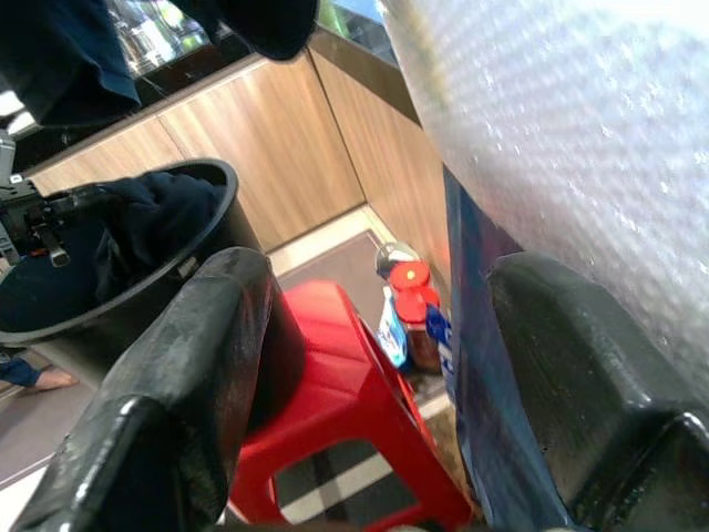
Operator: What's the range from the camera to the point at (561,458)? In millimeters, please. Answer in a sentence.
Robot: The point at (561,458) sits about 72 mm away.
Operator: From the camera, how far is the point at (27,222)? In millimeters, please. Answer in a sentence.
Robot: The camera is 397 mm from the point at (27,222).
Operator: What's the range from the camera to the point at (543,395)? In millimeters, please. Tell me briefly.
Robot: Maybe 77 mm.
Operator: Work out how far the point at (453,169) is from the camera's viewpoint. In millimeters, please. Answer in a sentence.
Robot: It's 315 mm away.
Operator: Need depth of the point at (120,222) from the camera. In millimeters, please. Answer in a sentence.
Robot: I'd estimate 462 mm.
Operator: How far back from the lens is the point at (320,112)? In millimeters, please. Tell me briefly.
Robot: Roughly 1392 mm.
